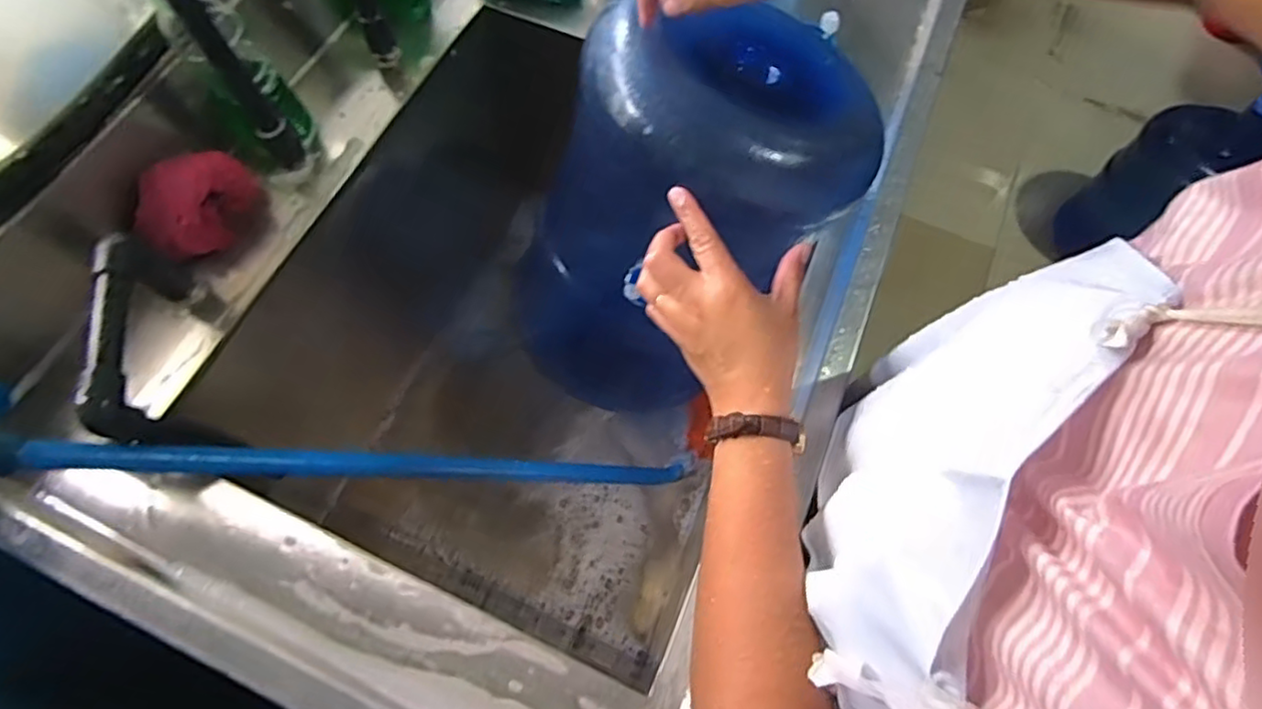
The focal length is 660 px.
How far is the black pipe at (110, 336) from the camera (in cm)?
47.3
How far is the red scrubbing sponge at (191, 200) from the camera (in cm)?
56.3
